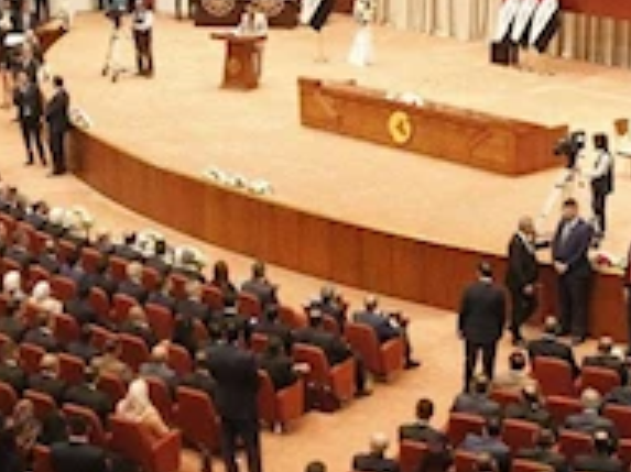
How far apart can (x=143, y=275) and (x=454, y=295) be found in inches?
120

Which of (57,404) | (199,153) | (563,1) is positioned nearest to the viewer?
(57,404)

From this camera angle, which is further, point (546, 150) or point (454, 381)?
point (546, 150)

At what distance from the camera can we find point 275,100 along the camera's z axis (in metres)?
24.2

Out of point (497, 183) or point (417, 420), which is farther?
point (497, 183)

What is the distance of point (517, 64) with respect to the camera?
26.3 meters

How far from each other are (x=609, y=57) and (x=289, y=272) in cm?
992

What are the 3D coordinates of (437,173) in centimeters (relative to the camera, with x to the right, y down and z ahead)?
(138, -71, 2006)

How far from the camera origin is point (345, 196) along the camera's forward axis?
1895 centimetres

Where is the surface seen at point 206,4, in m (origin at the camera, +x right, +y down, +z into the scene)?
(-1.86, -3.94, 30.44)

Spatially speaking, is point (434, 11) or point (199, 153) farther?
point (434, 11)

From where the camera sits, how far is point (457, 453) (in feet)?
36.3

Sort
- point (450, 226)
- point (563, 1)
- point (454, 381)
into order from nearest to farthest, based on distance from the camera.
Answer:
point (454, 381)
point (450, 226)
point (563, 1)

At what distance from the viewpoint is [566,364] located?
1322 centimetres

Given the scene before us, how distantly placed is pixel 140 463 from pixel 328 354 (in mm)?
2148

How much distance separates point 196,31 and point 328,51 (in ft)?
10.7

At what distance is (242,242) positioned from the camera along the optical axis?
18865 millimetres

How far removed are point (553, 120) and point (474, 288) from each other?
8.71 m

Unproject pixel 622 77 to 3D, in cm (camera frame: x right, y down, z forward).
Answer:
(438, -226, 2530)

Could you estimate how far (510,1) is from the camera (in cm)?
2610

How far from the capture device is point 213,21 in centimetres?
3053

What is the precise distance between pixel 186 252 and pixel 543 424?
20.8 ft

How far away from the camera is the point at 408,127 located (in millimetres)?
20988
